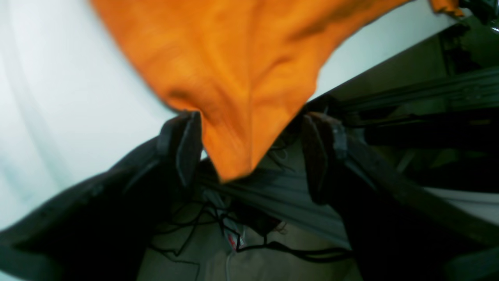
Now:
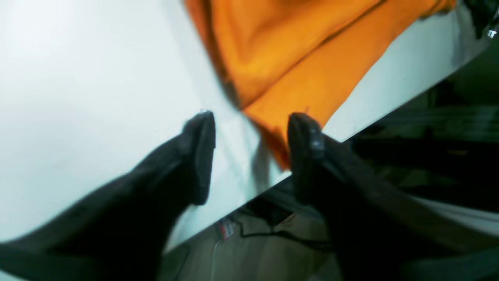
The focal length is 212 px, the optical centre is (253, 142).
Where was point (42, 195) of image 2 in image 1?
out of view
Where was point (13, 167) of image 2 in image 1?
out of view
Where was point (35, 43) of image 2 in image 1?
out of view
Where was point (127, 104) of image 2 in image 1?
out of view
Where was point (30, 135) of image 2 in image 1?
out of view
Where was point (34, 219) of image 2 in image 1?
out of view
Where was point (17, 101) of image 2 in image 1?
out of view
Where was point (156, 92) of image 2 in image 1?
out of view
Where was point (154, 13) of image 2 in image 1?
out of view
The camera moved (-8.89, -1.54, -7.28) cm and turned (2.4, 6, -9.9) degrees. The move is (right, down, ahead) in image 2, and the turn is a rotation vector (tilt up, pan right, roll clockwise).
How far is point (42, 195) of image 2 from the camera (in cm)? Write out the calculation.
Same point in image 1: out of view, so can't triangulate
Estimated depth ~ 8.7 cm
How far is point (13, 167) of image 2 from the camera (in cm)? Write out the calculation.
Same point in image 1: out of view, so can't triangulate
Estimated depth ~ 8.2 cm
